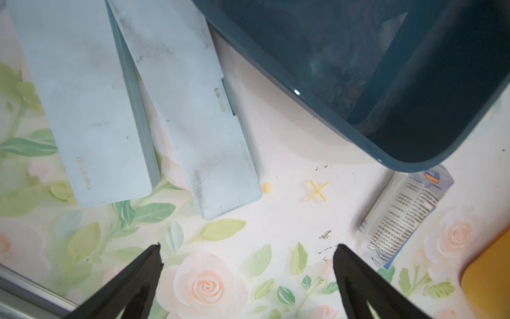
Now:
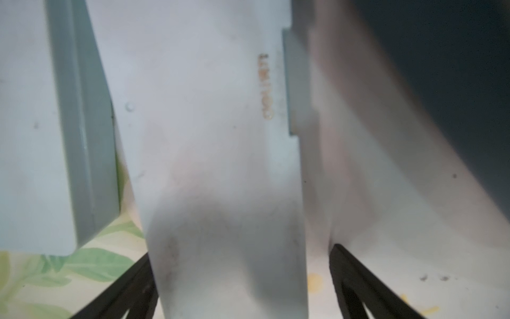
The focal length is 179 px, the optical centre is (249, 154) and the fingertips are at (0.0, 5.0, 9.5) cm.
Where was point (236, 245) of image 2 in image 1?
[223, 167]
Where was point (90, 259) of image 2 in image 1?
[149, 211]
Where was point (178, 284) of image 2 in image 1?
[202, 193]
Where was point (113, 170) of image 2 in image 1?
[154, 155]
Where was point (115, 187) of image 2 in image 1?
[157, 164]
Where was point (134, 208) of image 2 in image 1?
[168, 173]
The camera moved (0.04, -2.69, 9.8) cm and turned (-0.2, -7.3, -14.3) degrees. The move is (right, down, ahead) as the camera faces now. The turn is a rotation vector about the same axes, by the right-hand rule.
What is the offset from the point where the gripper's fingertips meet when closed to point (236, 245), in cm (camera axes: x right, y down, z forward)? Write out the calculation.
Same point in image 1: (223, 167)
Lens distortion: small
Corrected for the turn = (223, 167) rotated by (0.2, 7.3, 14.3) degrees = (243, 162)
Parallax in y = 162 - 245 = -83 px
Pixels from centre = 162 - 154 = 8 px
Depth = (focal length · move down - pixels from centre · move ahead) / parallax = (179 · (-2.69) - 8 · 9.8) / (-83) = (-481.51 - 78.4) / (-83) = -559.91 / (-83) = 6.7 cm
Right of the camera ≈ -0.5 cm
Down from the camera ≈ 3.2 cm
From the fingertips = (right, down, depth) - fingertips = (-0.5, 3.2, 6.7) - (0.0, 5.0, 9.5) = (-0.5, -1.8, -2.8) cm
If I closed now, would that point be between the fingertips? no
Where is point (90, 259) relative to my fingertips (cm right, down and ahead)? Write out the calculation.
Same point in image 1: (149, 211)
Lens distortion: small
Corrected for the turn = (149, 211) rotated by (0.2, 7.3, 14.3) degrees = (167, 185)
Parallax in x = 167 - 90 = 77 px
Pixels from centre = 167 - 249 = -82 px
Depth = (focal length · move right - pixels from centre · move ahead) / parallax = (179 · 0.04 - (-82) · 9.8) / 77 = (7.16 - (-803.6)) / 77 = 810.76 / 77 = 10.5 cm
Right of the camera ≈ -9.3 cm
Down from the camera ≈ 5.8 cm
From the fingertips = (right, down, depth) - fingertips = (-9.3, 5.8, 10.5) - (0.0, 5.0, 9.5) = (-9.3, 0.8, 1.0) cm
If I closed now, would that point be between the fingertips? no
